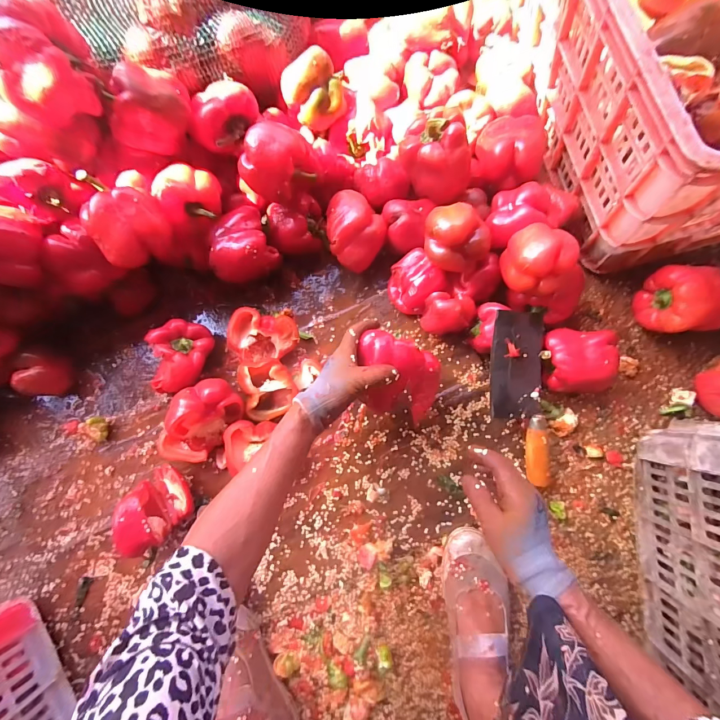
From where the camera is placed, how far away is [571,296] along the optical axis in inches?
19.42

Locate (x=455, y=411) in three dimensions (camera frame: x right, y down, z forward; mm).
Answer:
(150, 82, 528)

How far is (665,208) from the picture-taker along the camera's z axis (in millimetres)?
376

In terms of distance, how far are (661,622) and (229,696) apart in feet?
1.870

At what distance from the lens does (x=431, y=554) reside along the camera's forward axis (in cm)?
50.4

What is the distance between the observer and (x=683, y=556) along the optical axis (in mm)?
419

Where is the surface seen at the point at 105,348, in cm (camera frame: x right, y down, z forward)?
(-45.1, -2.0, 59.0)

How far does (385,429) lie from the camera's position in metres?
0.529

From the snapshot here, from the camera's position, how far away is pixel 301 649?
0.483 m

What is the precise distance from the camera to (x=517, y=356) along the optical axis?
475 millimetres

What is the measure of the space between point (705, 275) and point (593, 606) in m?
0.453

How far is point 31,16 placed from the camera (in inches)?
13.77

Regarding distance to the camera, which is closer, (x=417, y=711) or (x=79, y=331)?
(x=417, y=711)

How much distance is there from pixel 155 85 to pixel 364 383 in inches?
17.90

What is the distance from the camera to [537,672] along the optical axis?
28.0cm

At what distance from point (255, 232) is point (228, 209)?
97mm

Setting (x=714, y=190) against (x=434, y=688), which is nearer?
(x=714, y=190)

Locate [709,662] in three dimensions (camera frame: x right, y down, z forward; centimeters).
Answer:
(39.5, 34.2, 37.7)

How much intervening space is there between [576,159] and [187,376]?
2.208ft

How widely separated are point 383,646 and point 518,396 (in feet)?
1.352

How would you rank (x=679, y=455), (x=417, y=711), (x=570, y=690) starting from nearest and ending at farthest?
(x=570, y=690)
(x=679, y=455)
(x=417, y=711)

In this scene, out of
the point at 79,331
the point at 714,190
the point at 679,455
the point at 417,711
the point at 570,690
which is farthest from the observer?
the point at 79,331
